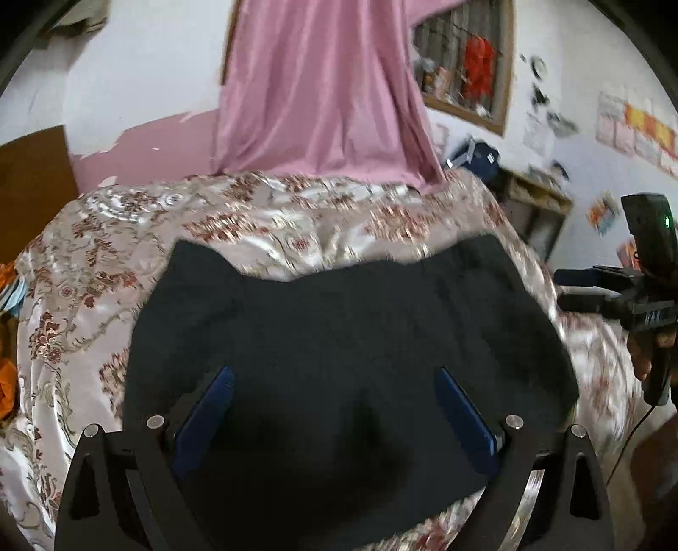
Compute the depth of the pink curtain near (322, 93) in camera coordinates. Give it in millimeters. The depth is 917 mm.
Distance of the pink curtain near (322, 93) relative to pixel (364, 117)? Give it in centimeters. approx 22.3 cm
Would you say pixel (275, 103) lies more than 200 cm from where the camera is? No
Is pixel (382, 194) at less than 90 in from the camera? Yes
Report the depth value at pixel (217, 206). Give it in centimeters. Its depth is about 58.3 cm.
